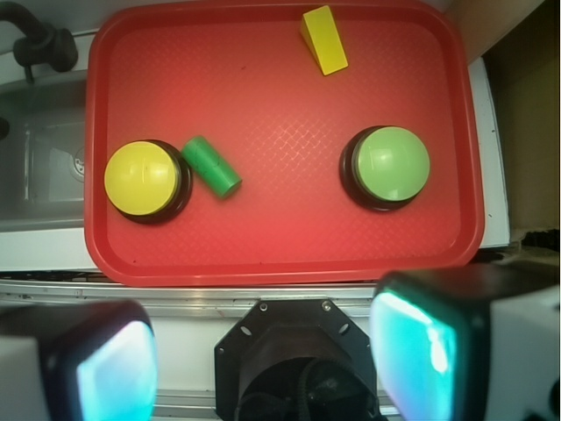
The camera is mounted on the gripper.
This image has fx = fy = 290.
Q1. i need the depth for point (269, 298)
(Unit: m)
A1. Roughly 0.301 m.

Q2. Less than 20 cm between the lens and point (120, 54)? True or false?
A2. False.

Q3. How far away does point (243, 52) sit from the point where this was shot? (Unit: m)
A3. Roughly 0.325 m.

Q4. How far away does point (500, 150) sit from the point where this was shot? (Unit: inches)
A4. Roughly 13.2 in.

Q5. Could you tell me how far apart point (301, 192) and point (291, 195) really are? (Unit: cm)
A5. Roughly 1.2 cm.

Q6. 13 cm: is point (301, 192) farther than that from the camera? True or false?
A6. True.

